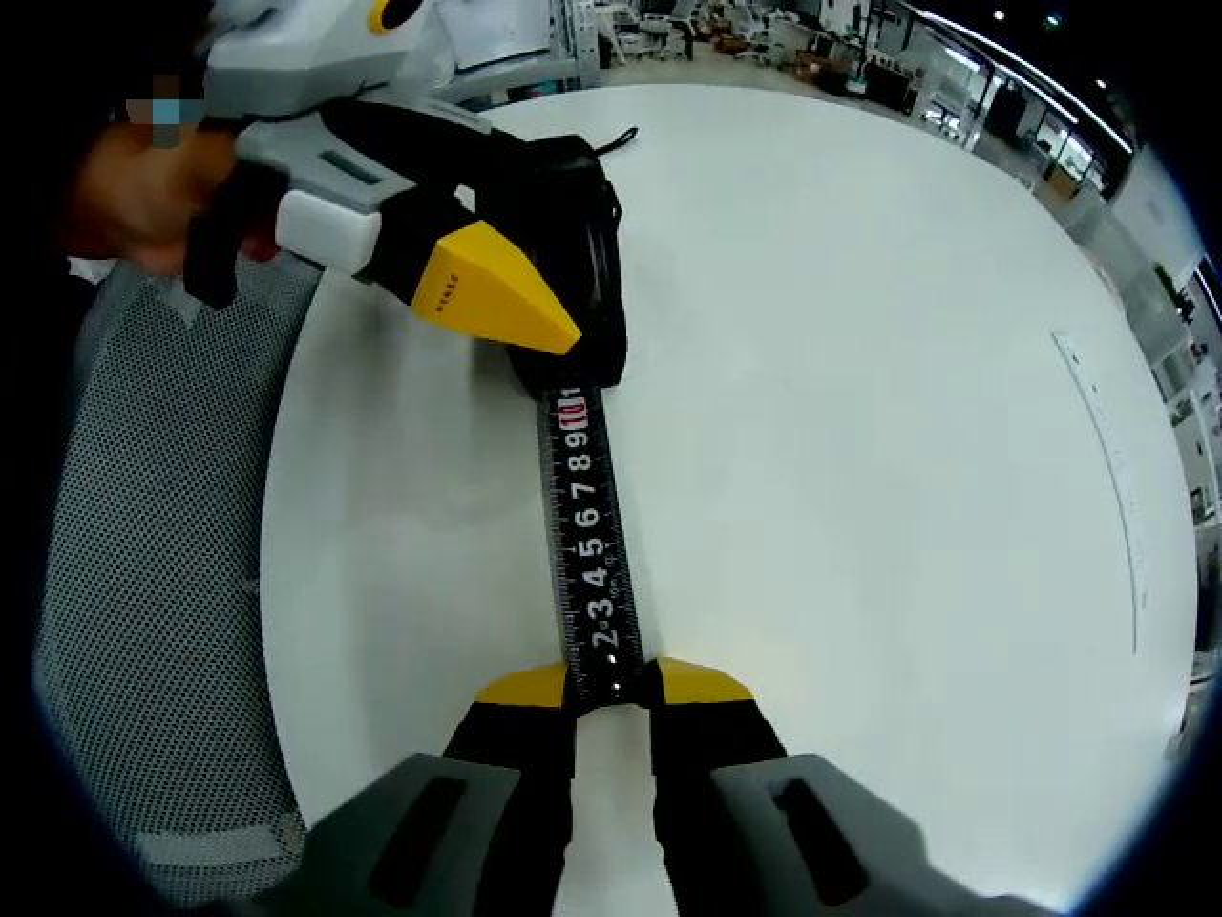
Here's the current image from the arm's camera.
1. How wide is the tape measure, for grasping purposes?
22 millimeters.
